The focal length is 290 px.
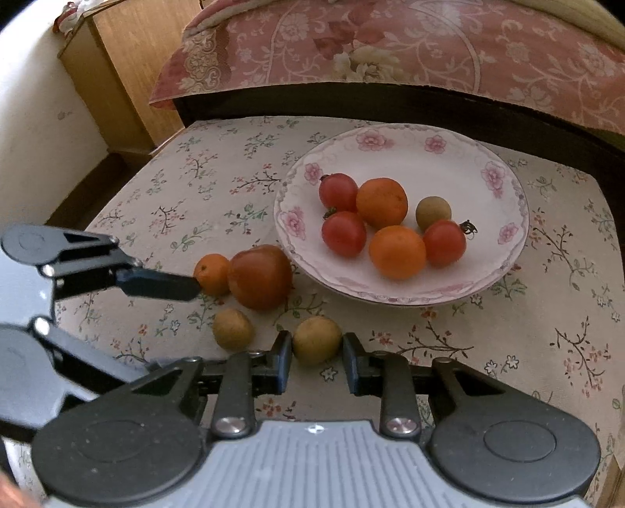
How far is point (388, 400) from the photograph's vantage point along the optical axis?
68 mm

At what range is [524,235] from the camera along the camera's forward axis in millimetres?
144

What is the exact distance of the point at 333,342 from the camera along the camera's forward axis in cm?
14.3

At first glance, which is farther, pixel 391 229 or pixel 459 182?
pixel 459 182

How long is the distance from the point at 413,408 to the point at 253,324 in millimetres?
148

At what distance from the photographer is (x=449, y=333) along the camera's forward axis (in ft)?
0.53

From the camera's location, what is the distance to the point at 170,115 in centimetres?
71.5

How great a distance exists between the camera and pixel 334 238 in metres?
0.19

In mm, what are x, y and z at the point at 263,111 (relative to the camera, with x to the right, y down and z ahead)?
(-73, -223, 361)

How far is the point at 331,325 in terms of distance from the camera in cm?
14.7

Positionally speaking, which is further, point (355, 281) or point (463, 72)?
point (463, 72)

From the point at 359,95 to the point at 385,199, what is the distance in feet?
0.58

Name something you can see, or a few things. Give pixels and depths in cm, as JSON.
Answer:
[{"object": "small brown fruit", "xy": [317, 341], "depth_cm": 14.1}]

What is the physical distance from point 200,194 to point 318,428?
11.58 inches

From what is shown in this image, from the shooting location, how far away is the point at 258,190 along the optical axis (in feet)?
0.90

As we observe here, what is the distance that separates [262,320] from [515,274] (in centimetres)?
17.9

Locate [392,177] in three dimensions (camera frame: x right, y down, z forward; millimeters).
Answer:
(66, -80, 235)

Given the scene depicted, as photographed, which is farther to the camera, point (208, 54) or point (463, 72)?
point (208, 54)
